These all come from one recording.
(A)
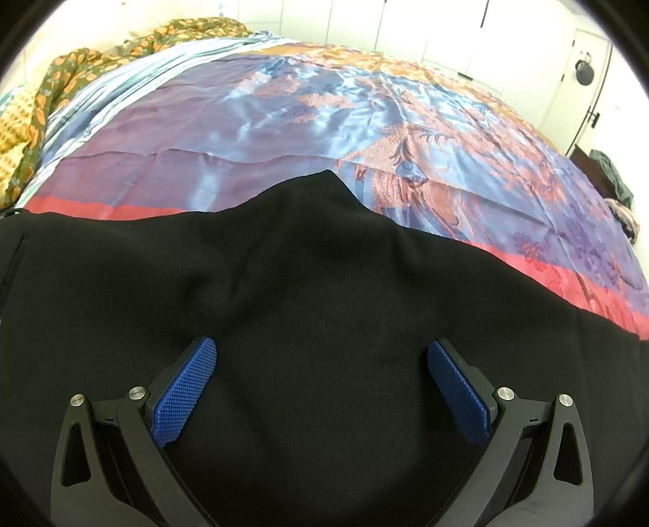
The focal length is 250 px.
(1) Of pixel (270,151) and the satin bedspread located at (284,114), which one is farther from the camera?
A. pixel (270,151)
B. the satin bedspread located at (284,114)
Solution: B
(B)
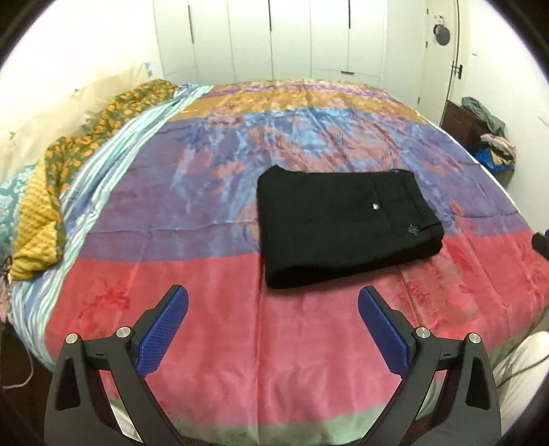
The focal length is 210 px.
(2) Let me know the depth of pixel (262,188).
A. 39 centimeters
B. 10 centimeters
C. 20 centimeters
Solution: A
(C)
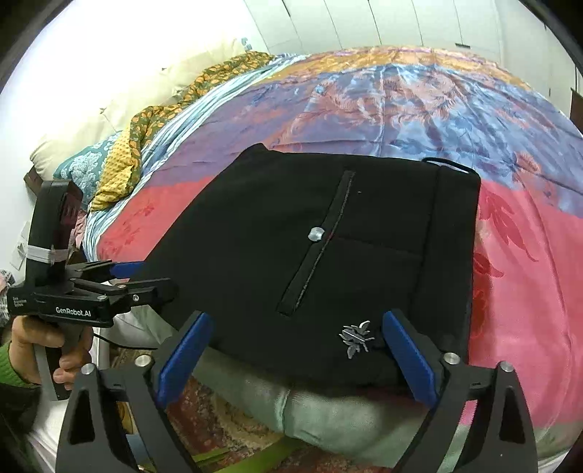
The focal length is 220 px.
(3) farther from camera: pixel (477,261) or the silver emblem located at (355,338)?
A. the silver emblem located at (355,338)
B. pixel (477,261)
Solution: B
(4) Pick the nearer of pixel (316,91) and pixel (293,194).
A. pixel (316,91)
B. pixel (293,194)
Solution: B
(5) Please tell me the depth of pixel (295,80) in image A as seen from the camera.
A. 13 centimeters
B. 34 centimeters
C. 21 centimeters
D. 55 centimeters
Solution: B
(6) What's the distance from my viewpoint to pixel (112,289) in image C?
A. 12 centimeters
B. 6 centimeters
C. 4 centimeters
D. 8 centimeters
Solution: A
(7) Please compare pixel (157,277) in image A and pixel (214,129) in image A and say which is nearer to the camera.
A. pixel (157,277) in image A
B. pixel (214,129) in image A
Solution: A
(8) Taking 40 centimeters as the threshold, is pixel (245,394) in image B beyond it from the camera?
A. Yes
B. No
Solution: B
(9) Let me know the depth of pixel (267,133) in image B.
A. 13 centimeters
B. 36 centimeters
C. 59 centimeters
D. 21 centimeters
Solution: C
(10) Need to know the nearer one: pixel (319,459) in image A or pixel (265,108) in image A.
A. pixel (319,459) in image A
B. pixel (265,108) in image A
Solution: A
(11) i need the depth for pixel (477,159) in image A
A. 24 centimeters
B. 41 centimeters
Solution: A
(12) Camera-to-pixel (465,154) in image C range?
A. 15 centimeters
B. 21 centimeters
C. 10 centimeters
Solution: B
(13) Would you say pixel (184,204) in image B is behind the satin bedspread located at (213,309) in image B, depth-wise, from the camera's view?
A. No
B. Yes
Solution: B
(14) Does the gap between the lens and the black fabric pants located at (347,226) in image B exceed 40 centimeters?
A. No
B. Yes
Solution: A
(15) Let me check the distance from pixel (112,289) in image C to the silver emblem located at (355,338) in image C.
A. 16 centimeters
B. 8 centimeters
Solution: A
